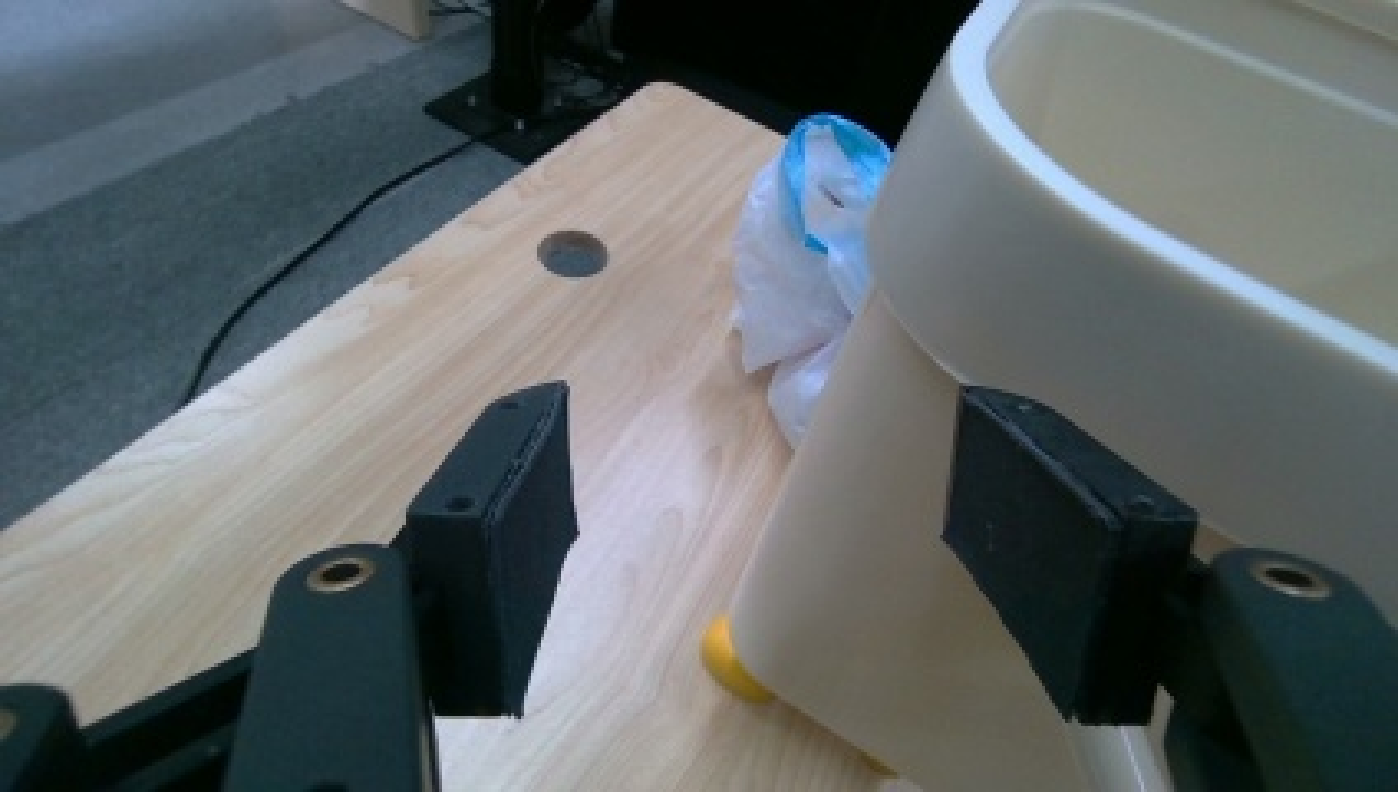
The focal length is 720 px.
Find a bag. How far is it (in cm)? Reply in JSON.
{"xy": [792, 282], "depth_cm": 40.5}
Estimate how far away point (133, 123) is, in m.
1.456
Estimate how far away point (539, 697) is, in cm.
32.5
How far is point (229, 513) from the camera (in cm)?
35.1
